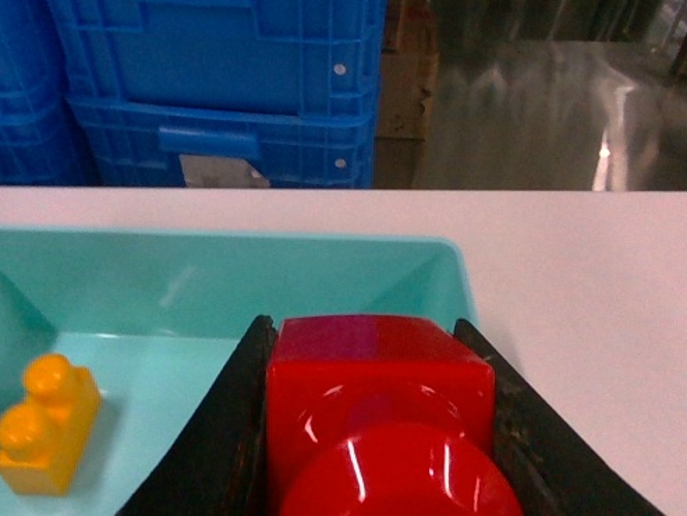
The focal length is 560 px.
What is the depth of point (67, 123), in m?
0.598
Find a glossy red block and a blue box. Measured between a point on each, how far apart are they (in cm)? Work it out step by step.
Glossy red block: pixel (379, 403), depth: about 7.2 cm
Blue box: pixel (237, 28), depth: about 49.9 cm
Difference in the image plane: about 19.0 cm
Depth difference = 49.9 - 7.2 = 42.7 cm
Distance = sqrt(difference in the image plane^2 + depth difference^2) = sqrt(19.0^2 + 42.7^2) = 46.7 cm
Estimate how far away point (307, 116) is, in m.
0.548
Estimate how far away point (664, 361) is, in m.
0.393
